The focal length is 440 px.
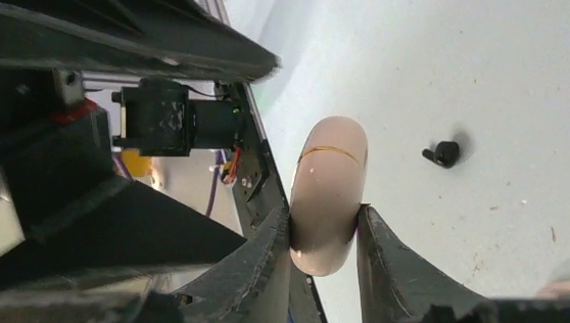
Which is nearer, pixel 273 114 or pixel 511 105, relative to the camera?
pixel 511 105

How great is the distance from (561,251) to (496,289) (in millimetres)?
47

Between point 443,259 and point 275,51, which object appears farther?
point 275,51

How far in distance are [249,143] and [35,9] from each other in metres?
0.42

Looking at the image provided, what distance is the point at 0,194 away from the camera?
17.7 centimetres

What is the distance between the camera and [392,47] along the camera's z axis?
0.32 meters

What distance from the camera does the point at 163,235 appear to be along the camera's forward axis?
0.19 m

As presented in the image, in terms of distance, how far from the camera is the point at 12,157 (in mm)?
167

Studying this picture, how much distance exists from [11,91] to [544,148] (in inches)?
9.55

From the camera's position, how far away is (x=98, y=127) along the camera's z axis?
0.652 ft

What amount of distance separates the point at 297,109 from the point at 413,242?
0.653ft

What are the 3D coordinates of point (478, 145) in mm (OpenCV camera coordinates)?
(117, -10, 254)

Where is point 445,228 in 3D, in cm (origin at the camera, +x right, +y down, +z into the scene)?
(10.5, 4.4, 27.8)

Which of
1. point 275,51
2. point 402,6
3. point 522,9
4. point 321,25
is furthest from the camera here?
point 275,51

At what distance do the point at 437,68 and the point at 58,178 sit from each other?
22.6 centimetres

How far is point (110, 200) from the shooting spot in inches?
8.13

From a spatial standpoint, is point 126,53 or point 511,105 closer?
point 126,53

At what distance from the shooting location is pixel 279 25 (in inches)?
19.20

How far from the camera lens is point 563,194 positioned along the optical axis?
0.21 metres

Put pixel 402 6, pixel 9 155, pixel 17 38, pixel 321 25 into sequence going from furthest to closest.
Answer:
pixel 321 25 > pixel 402 6 > pixel 9 155 > pixel 17 38

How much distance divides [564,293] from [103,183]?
0.760ft

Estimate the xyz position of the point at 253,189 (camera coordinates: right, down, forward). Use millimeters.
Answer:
(-36, 34, 532)

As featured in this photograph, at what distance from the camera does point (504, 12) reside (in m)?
0.24
